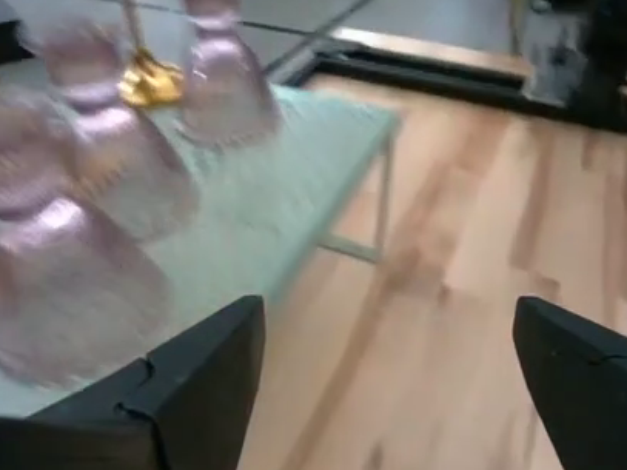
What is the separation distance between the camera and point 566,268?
1.336ft

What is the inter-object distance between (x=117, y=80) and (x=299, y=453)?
22.6cm

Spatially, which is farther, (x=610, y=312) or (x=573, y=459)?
(x=610, y=312)

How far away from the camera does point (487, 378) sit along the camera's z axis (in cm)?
33.3

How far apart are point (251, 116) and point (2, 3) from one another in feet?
11.298

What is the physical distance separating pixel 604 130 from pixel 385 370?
439mm

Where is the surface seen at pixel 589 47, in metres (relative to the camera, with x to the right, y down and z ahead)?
(0.311, -0.212, 0.538)

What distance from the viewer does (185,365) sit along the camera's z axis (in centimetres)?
7.3

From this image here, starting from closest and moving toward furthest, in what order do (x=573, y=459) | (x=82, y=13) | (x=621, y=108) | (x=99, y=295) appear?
(x=573, y=459)
(x=99, y=295)
(x=621, y=108)
(x=82, y=13)

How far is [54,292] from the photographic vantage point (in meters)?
0.173

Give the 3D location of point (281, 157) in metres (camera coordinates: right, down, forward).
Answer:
(-0.019, -0.045, 0.296)

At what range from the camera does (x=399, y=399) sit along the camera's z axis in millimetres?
324

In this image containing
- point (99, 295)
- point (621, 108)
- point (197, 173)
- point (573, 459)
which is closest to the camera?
point (573, 459)

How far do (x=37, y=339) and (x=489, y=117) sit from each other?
56.0 cm

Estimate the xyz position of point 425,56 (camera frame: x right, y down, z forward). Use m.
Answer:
(0.171, -0.270, 0.741)

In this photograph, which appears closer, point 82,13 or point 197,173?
point 197,173

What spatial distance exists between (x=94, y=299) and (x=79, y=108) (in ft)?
0.302

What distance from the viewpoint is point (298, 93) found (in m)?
0.362

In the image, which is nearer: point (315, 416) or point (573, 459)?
point (573, 459)

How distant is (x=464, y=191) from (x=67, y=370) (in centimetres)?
40.4

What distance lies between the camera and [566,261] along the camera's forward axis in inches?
16.28

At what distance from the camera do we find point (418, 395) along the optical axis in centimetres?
32.5

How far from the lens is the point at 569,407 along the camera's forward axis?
0.083 m
